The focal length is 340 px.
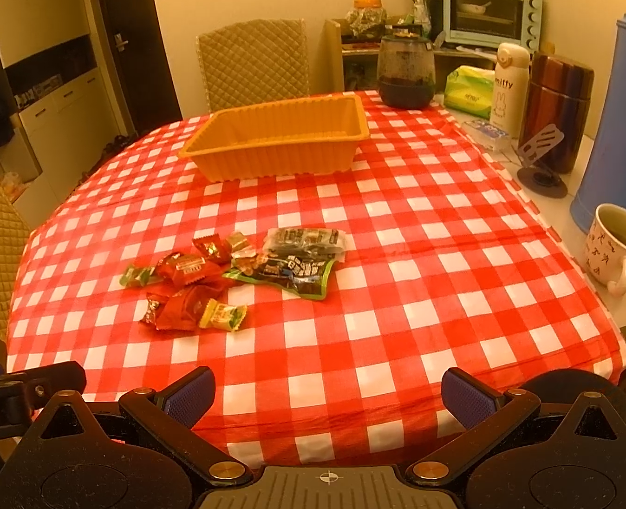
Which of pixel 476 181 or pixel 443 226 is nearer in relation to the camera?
pixel 443 226

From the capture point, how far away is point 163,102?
9.534ft

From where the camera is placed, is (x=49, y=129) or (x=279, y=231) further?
(x=49, y=129)

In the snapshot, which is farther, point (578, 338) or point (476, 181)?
point (476, 181)

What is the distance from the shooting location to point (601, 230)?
10.53 inches

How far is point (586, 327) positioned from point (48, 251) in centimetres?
75.3

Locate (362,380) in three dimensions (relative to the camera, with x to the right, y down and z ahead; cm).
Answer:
(3.9, 9.9, 26.0)

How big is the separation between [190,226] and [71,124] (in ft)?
8.680

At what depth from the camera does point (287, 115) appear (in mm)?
602

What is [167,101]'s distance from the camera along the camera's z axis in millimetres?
2903

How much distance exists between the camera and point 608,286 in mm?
272

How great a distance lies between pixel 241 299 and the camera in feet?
1.104

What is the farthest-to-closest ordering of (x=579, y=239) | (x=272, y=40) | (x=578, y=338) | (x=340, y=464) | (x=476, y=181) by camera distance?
(x=272, y=40) > (x=476, y=181) > (x=579, y=239) > (x=578, y=338) > (x=340, y=464)

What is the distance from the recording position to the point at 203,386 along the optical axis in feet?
0.370

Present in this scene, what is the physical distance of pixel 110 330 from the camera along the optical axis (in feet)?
1.063

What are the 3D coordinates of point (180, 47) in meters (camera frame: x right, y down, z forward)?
(-0.615, -0.968, 1.314)

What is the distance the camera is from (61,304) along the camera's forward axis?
1.198 ft

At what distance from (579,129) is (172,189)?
2.203 ft

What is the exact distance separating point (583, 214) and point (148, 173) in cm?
71.9

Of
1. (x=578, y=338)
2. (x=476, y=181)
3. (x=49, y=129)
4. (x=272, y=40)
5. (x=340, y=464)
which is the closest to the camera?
(x=340, y=464)

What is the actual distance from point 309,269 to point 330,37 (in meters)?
1.223

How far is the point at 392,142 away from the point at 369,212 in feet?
0.670

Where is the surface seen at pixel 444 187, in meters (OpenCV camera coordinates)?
(0.179, -0.095, 0.449)
